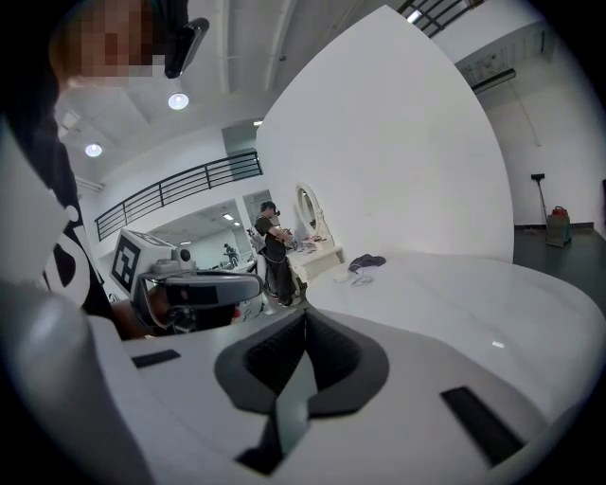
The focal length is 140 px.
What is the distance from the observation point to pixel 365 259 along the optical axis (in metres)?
0.820

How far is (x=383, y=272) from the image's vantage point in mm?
673

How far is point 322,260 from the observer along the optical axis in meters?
1.453

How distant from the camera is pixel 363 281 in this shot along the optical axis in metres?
0.647

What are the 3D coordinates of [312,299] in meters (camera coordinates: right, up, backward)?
(0.043, -0.306, -0.673)

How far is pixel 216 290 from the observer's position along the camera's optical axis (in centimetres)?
13.0

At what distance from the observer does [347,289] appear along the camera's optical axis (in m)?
0.646

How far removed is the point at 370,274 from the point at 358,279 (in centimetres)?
8.1

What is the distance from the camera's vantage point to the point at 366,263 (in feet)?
2.615

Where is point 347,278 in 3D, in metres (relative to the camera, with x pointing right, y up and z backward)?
(0.238, -0.218, -0.744)

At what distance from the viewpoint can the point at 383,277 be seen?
2.068ft
